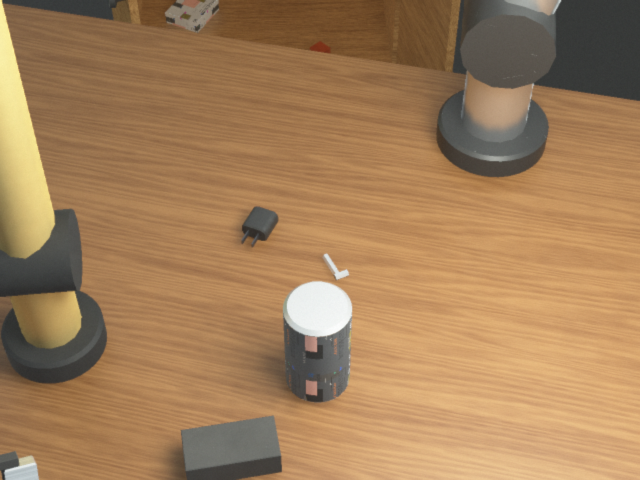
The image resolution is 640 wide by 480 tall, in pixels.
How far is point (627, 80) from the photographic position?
2.601 metres

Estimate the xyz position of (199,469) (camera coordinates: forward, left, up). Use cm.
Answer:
(104.1, 11.3, -21.6)

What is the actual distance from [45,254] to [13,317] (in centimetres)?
16.0

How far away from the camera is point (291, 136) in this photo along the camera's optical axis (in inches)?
54.44

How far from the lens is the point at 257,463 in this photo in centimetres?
105.3

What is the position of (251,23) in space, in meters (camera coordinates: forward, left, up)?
(2.326, 0.144, 0.454)

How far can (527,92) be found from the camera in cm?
128.3

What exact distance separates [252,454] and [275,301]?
0.695 ft

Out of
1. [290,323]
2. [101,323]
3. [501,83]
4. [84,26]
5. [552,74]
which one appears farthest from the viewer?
[552,74]

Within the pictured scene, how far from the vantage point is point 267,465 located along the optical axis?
1.059 meters

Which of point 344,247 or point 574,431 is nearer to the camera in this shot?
point 574,431

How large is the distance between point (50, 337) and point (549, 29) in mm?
612

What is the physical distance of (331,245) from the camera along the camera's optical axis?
126.5 cm

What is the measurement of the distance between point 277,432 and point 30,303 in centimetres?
27.3

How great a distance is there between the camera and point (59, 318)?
3.613ft

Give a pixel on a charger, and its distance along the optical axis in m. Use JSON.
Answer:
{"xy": [259, 224], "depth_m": 1.259}

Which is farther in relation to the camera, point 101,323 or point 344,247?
point 344,247

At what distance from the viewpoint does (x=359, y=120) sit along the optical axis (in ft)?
4.599
